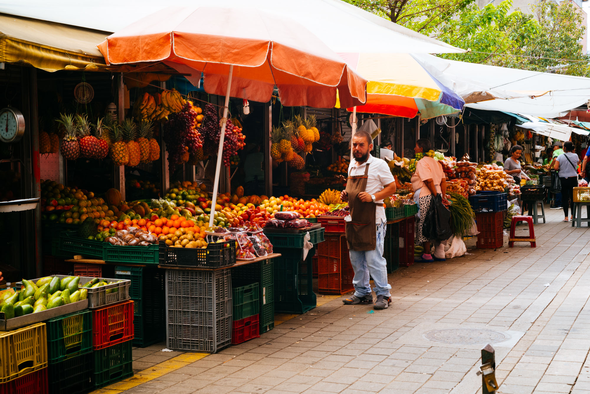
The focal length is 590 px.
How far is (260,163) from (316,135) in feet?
4.06

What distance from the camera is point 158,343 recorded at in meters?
6.12

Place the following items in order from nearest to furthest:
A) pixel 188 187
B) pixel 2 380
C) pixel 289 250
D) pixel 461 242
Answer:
pixel 2 380, pixel 289 250, pixel 188 187, pixel 461 242

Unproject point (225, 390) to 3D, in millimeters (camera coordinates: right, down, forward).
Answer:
(-542, 1515, 4586)

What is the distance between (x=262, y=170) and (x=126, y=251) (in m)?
5.74

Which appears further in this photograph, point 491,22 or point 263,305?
point 491,22

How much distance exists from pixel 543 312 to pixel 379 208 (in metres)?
2.29

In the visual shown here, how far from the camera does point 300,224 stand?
23.1 feet

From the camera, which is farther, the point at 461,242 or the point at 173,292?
the point at 461,242

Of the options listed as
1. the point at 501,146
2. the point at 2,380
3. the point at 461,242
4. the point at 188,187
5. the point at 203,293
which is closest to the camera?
the point at 2,380

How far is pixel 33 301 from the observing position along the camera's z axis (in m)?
4.51

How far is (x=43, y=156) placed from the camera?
790 centimetres

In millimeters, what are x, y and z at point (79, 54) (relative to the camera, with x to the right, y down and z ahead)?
(-2071, -1368, 5621)

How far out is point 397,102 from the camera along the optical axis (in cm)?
976

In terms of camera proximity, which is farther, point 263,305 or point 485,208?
point 485,208

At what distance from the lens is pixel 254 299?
611cm

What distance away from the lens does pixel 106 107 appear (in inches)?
293

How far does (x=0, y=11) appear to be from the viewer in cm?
596

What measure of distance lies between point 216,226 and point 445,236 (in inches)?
199

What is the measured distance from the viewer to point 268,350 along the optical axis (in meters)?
5.72

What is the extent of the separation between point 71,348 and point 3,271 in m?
2.50

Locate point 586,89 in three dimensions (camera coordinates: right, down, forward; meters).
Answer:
(7.75, -2.85, 15.55)

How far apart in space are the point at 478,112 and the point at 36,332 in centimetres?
1581
